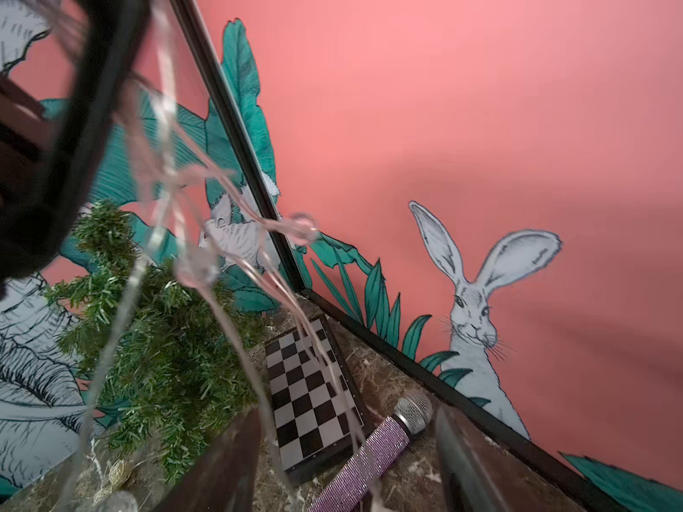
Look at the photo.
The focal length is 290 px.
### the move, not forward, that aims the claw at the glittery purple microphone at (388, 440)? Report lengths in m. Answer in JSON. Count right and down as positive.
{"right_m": 0.059, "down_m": 0.286}

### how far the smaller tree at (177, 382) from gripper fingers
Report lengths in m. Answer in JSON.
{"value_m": 0.318}

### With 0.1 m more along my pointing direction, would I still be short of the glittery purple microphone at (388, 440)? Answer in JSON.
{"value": true}

